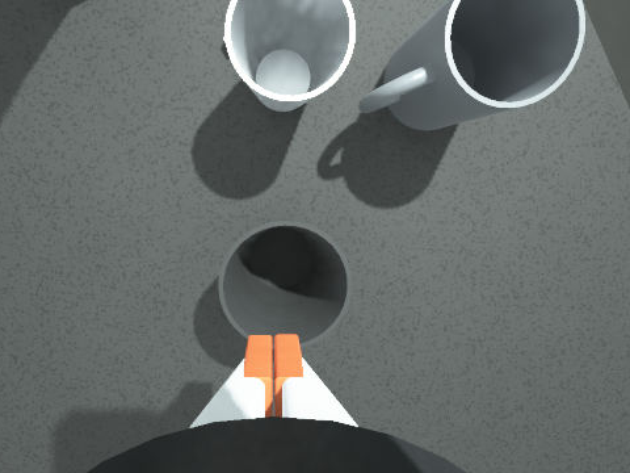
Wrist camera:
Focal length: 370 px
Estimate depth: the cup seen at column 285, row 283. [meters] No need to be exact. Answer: 0.32
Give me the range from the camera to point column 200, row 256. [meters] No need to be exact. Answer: 0.31
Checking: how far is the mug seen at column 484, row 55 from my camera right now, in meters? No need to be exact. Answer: 0.29
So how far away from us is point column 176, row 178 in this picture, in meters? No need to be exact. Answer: 0.29
